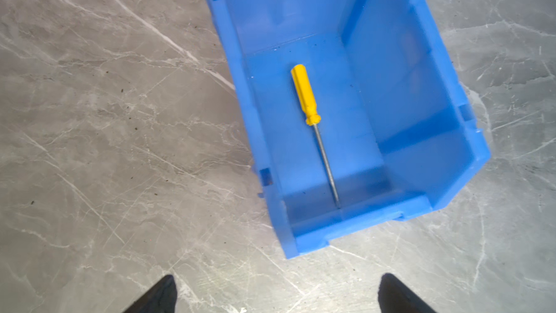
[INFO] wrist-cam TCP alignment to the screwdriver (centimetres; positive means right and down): 3.5, -4.3
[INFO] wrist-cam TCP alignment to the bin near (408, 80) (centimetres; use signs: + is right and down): 11.5, -6.9
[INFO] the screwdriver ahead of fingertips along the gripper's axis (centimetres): 19.5
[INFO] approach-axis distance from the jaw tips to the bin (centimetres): 13.4
